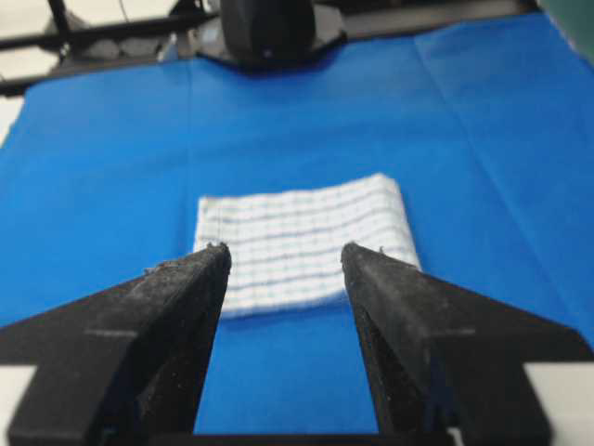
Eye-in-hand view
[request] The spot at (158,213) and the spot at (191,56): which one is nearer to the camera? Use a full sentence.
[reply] Comparing how far the spot at (158,213) and the spot at (191,56) are from the camera, the nearer is the spot at (158,213).
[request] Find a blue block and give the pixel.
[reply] I don't see the blue block anywhere in the frame.
